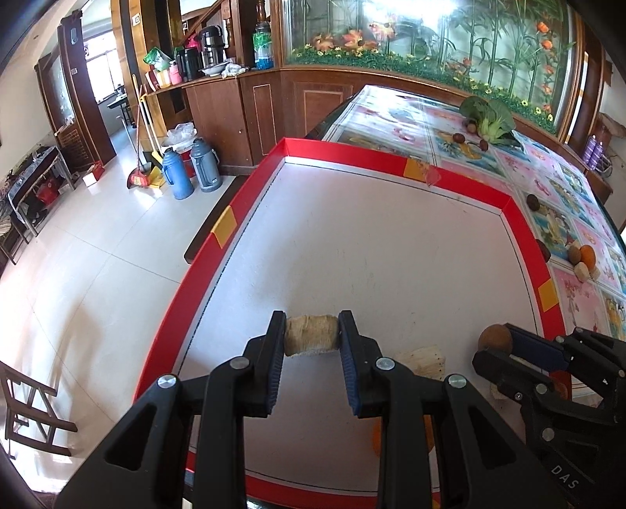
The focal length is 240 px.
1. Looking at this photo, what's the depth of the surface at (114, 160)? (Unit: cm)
212 cm or so.
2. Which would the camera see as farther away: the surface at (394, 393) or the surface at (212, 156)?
The surface at (212, 156) is further.
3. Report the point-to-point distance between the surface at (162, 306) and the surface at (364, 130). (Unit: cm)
108 cm or so.
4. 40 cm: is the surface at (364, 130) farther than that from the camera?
no
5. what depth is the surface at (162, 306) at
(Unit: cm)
Estimated at 95 cm.
